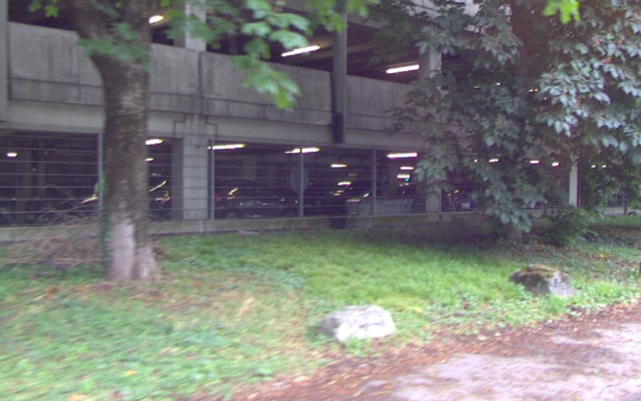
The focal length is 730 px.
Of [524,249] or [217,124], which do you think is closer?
[524,249]

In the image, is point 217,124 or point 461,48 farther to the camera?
point 217,124

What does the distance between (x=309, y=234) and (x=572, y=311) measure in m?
6.04

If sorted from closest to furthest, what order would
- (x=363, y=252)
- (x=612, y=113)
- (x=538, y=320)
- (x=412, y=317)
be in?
(x=412, y=317) → (x=538, y=320) → (x=612, y=113) → (x=363, y=252)

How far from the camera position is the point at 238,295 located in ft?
24.3

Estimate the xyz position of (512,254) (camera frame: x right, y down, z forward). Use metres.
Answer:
(3.04, 0.85, 12.20)

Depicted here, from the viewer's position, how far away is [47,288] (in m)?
6.94

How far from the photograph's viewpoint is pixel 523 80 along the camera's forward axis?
11149 mm

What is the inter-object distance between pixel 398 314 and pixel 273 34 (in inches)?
149

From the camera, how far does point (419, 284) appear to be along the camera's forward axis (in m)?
8.73

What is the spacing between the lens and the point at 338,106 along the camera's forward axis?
16.7m

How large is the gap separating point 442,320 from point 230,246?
4.27m

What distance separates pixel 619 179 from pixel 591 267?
2.15 m

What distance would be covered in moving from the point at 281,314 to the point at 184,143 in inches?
294

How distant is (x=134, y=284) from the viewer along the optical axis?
24.2ft

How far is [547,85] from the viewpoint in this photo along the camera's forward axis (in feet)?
32.4

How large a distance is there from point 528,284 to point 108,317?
5.46 metres

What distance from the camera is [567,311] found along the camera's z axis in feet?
27.8

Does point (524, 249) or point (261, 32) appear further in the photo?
point (524, 249)

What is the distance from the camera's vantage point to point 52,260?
8142 mm

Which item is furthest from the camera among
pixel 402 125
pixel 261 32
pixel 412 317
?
pixel 402 125

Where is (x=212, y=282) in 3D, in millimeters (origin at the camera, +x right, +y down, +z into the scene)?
(-1183, 864, 7848)

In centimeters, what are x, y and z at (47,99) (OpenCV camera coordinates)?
(-447, -159, 1148)
